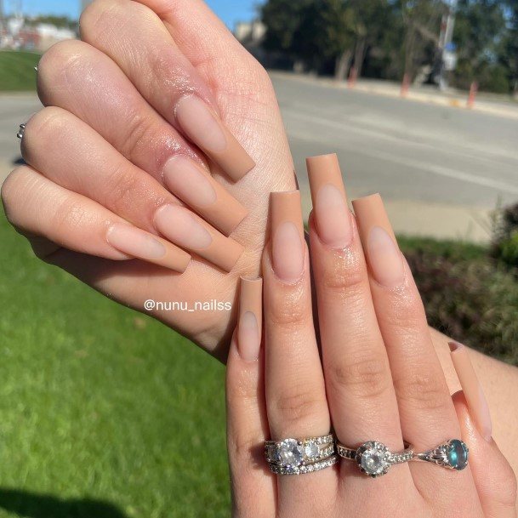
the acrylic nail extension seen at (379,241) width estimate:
0.8 cm
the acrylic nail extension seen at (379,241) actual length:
2.4 cm
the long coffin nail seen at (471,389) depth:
24.1 cm
